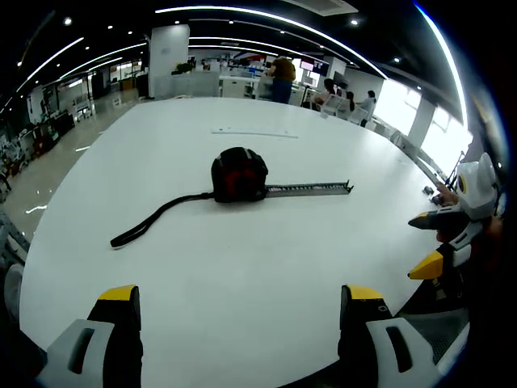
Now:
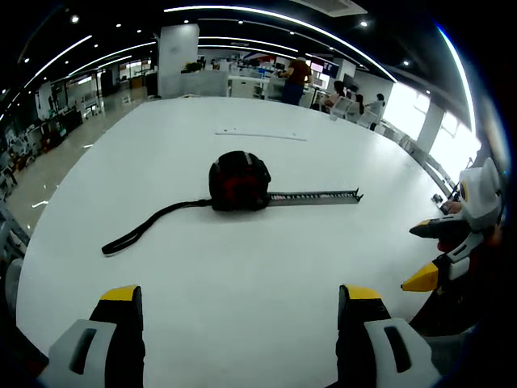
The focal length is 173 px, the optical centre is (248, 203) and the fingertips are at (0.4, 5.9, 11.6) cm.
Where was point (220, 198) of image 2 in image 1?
[222, 191]
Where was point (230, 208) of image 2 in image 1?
[231, 200]
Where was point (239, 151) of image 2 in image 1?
[239, 147]
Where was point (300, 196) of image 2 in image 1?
[294, 188]
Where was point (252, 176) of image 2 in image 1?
[251, 170]
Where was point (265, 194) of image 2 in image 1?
[263, 186]
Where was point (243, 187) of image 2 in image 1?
[243, 181]
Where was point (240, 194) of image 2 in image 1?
[240, 187]
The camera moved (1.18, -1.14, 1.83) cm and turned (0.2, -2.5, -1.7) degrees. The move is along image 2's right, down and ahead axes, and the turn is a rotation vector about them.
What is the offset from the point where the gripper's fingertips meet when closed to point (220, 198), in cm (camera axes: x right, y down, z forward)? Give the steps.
Match in image 1: (222, 191)
Lens distortion: small
Corrected for the turn = (222, 191) rotated by (-0.2, 2.5, 1.7) degrees = (230, 191)
Disparity in x = 230 − 220 = 10 px
Pixels from centre = 230 − 248 = -18 px
Depth = (focal length × move right − pixels from centre × move ahead) / disparity = (173 × 1.18 − (-18) × 1.83) / 10 = (204.14 − (-32.94)) / 10 = 237.08 / 10 = 23.7 cm
Right of the camera = (x − centre x) × depth / focal length = (220 − 248) × 23.7 / 173 = -3.8 cm
Down from the camera = (y − centre y) × depth / focal length = (198 − 203) × 23.7 / 173 = -0.7 cm
From the fingertips = (right, down, depth) − fingertips = (-3.8, -0.7, 23.7) − (0.4, 5.9, 11.6) = (-4.2, -6.6, 12.1) cm
If I closed now, would that point be between the fingertips? no
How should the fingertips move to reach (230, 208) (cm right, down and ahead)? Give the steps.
Match in image 1: (231, 200)
Lens distortion: small
Corrected for the turn = (231, 200) rotated by (-0.2, 2.5, 1.7) degrees = (239, 200)
Disparity in x = 239 − 230 = 9 px, too small to triangulate
Depth ≈ 25.8 cm
Right of the camera = (x − centre x) × depth / focal length = (230 − 248) × 25.8 / 173 = -2.7 cm
Down from the camera = (y − centre y) × depth / focal length = (208 − 203) × 25.8 / 173 = 0.7 cm
From the fingertips = (right, down, depth) − fingertips = (-2.7, 0.7, 25.8) − (0.4, 5.9, 11.6) = (-3.1, -5.2, 14.2) cm
If I closed now, would that point be between the fingertips? no
